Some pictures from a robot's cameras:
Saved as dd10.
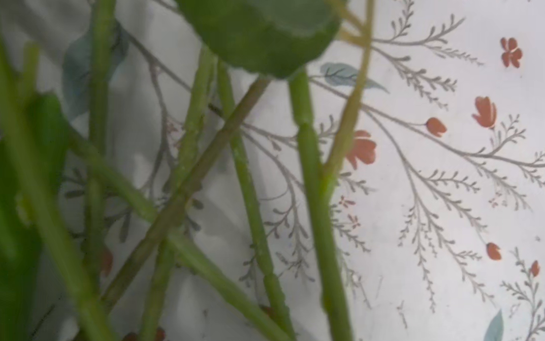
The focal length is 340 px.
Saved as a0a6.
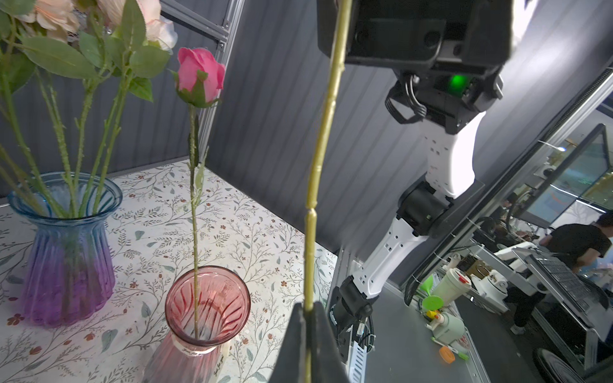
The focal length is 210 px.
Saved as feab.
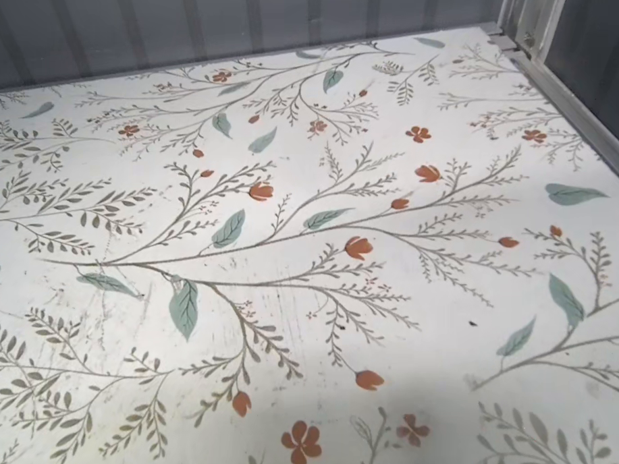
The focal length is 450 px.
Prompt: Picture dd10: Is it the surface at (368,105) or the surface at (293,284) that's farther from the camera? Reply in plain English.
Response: The surface at (368,105), I'd say.

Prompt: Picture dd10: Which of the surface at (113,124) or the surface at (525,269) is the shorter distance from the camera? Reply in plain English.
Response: Pretty sure it's the surface at (113,124).

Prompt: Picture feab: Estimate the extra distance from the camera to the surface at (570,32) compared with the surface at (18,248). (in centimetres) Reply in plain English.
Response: Roughly 15 cm farther from the camera.

